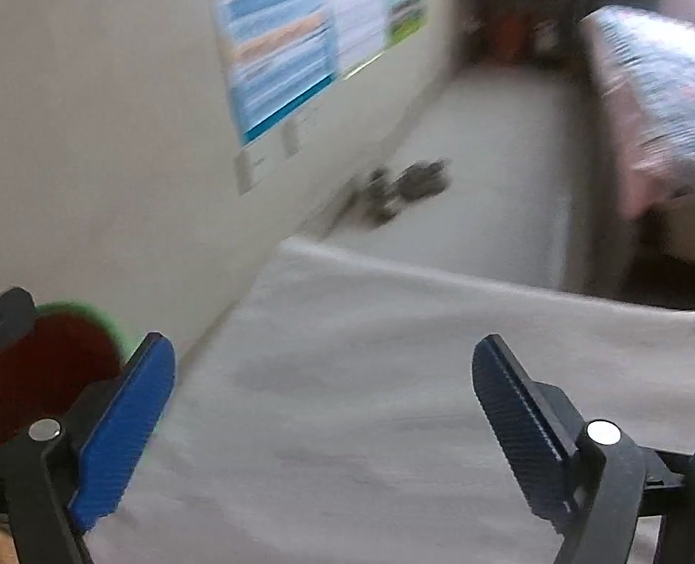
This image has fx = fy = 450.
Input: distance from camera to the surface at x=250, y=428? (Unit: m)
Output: 0.345
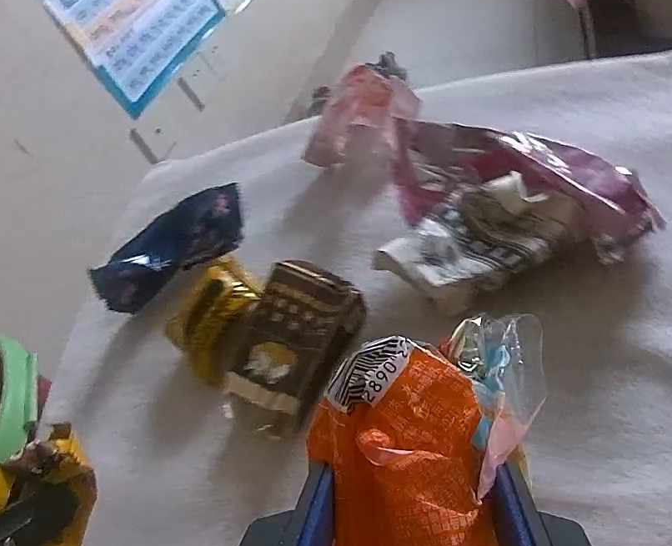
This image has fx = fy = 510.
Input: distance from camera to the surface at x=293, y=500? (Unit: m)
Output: 0.218
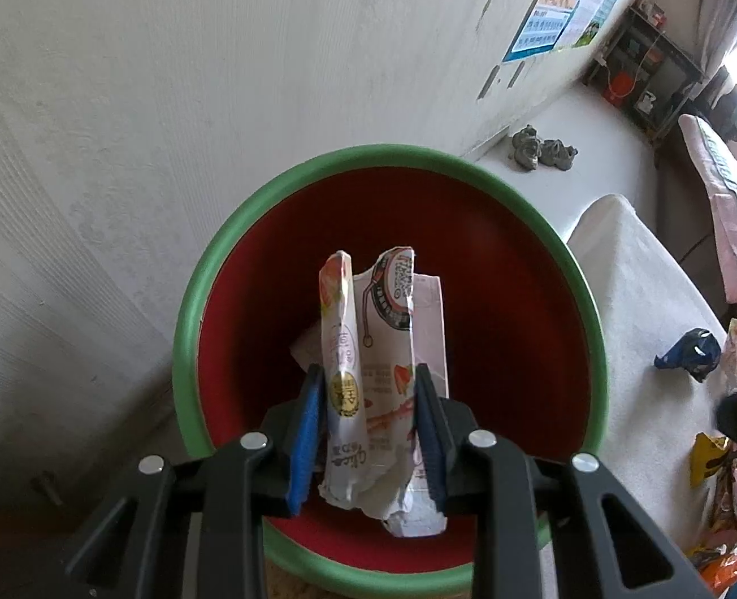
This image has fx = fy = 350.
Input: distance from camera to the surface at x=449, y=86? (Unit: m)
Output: 0.455
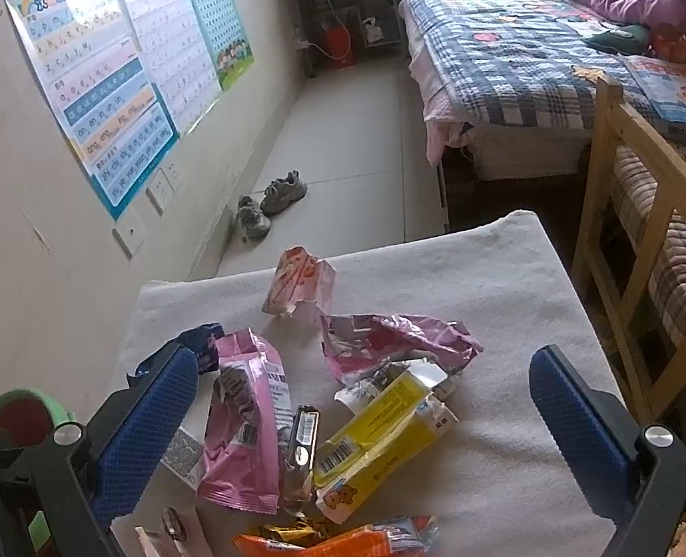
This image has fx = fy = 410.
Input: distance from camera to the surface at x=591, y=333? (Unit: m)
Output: 0.336
